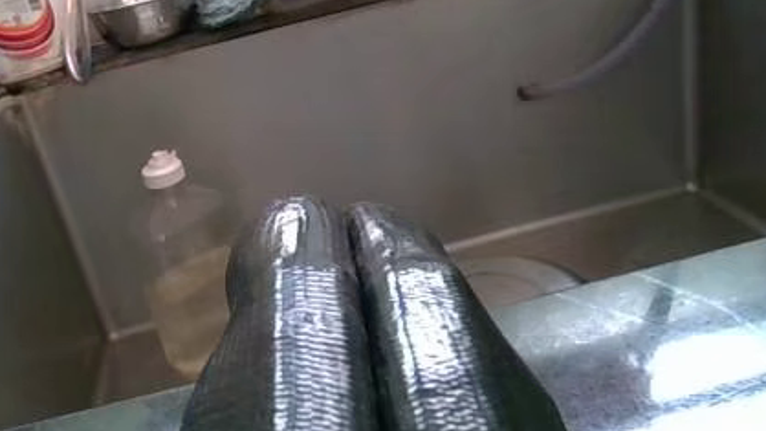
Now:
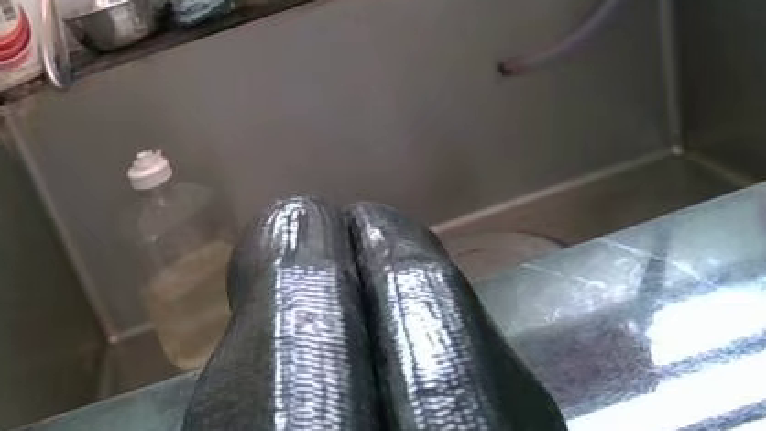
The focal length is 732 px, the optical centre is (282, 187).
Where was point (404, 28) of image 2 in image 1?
[426, 46]
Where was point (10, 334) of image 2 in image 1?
[13, 324]
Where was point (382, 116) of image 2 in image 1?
[398, 132]
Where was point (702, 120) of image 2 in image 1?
[719, 158]
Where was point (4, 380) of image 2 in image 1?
[4, 370]
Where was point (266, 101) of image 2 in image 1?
[284, 109]
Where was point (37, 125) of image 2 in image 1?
[53, 116]
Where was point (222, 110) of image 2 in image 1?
[239, 115]
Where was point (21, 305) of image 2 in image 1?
[25, 296]
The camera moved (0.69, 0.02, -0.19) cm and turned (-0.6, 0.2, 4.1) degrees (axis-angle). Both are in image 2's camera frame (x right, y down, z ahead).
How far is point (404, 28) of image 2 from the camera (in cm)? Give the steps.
Match in image 1: (426, 46)
Lens distortion: small
Corrected for the turn = (426, 46) rotated by (0.6, -0.2, -4.1) degrees = (413, 28)
Shift in x = 413 - 404 = 9 px, too small to triangulate
Estimated depth ≈ 56.0 cm
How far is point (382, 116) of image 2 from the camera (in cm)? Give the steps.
Match in image 1: (398, 132)
Lens distortion: small
Corrected for the turn = (398, 132) rotated by (0.6, -0.2, -4.1) degrees = (391, 116)
Shift in x = 391 - 382 = 9 px, too small to triangulate
Estimated depth ≈ 58.5 cm
